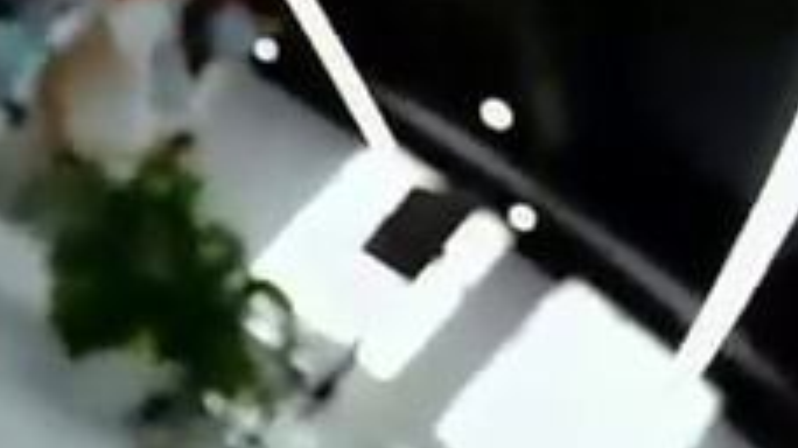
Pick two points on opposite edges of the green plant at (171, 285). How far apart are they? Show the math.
Real span ~ 29.8 cm
Opposite edges: (171, 152), (171, 383)
Span in pixels = 383 - 152 = 231 px
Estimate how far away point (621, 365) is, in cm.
530.1
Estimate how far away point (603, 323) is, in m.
5.43
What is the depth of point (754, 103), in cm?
266.0
